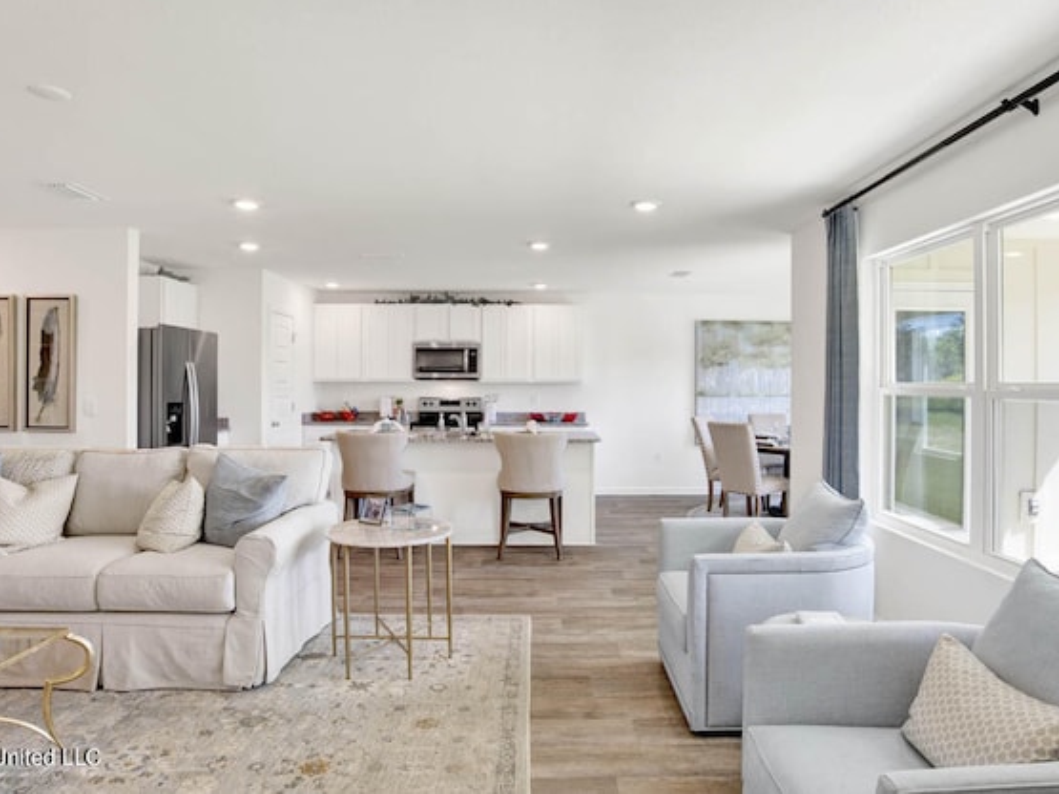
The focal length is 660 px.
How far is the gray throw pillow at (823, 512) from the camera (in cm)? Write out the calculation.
Edges: (779, 533), (865, 533)
Physical span ≈ 34.2 cm
Span in pixels = 865 - 779 = 86 px
Depth = focal length * physical span / span in pixels = 660 * 34.2 / 86 = 262.5 cm
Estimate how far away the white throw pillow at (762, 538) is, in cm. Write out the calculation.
Edges: (732, 550), (792, 550)
Physical span ≈ 25.5 cm
Span in pixels = 792 - 732 = 60 px
Depth = focal length * physical span / span in pixels = 660 * 25.5 / 60 = 280.5 cm
